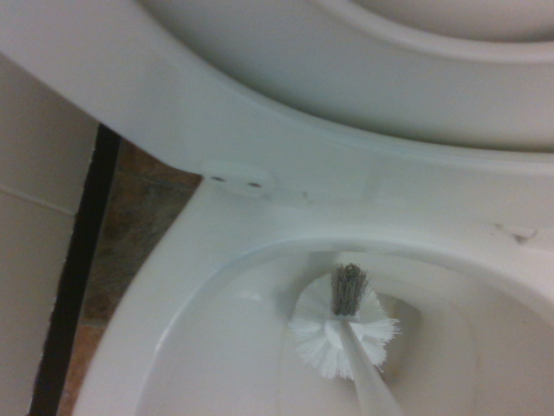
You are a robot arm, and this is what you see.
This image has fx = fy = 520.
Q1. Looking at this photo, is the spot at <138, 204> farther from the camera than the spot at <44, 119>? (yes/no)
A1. yes

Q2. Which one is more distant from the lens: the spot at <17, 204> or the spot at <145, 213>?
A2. the spot at <145, 213>

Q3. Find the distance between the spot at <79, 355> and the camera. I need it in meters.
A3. 0.68m

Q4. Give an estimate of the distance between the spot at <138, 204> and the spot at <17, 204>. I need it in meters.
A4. 0.16m

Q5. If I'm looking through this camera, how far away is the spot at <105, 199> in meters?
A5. 0.70m

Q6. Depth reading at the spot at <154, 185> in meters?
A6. 0.70m

